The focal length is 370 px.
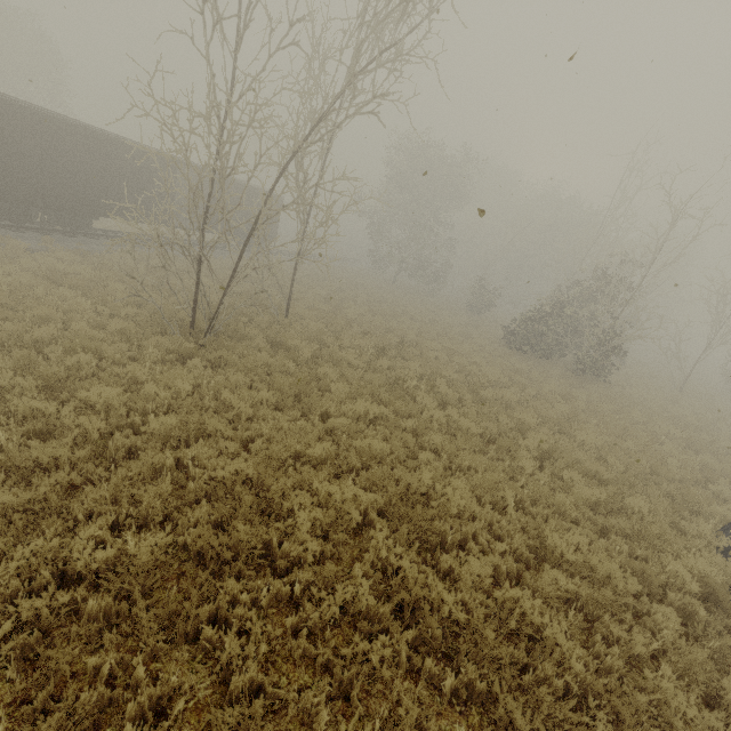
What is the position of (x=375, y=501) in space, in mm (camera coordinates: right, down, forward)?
(165, 2318, 6207)

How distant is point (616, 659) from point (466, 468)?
3780 mm

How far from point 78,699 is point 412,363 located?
11111 millimetres

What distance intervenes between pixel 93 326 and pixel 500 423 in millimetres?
11582

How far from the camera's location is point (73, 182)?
16266 mm

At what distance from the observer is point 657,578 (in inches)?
231

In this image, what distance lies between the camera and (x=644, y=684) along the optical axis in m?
4.40

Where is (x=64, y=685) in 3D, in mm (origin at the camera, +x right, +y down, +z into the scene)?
(-2679, 2852, 3254)

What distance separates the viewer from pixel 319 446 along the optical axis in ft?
22.1

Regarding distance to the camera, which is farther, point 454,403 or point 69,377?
point 454,403

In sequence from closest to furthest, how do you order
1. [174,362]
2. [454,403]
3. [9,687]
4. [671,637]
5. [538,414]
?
1. [9,687]
2. [671,637]
3. [174,362]
4. [454,403]
5. [538,414]

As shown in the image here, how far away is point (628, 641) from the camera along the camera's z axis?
5.27 m

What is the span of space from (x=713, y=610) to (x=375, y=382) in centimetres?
774

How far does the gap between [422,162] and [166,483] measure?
33.2 meters

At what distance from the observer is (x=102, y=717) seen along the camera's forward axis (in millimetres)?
3088

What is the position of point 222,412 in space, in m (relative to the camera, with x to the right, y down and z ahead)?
(-2.86, 0.95, 7.29)

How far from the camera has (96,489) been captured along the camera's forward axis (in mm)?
4918

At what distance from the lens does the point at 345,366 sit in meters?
11.4

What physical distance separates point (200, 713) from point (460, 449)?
635 cm

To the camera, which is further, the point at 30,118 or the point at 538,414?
the point at 30,118

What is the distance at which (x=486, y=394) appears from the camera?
12.4 meters

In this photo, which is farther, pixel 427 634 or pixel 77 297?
pixel 77 297

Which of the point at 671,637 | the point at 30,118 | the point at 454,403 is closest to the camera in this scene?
the point at 671,637
